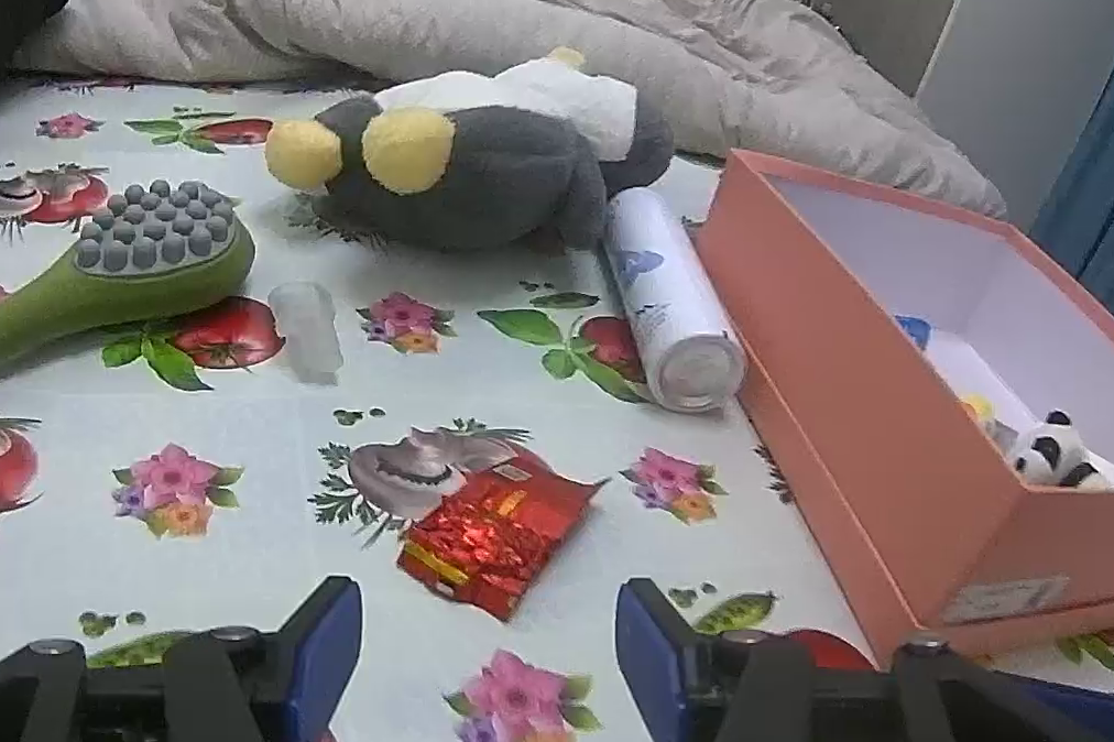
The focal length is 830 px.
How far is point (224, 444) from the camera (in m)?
0.38
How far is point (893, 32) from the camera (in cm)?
188.3
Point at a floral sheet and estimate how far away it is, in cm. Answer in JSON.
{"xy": [140, 486], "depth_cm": 34.6}
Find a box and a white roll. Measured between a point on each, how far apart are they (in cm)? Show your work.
Box: at (929, 531), depth ≈ 33.6 cm
White roll: at (685, 337), depth ≈ 45.8 cm
Difference across the image ≈ 13.2 cm
Depth difference = 45.8 - 33.6 = 12.2 cm
Straight-line distance = √(difference across the image² + depth difference²) = √(13.2² + 12.2²) = 18.0 cm
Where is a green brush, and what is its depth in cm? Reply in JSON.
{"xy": [164, 252], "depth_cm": 41.8}
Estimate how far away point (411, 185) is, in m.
0.46
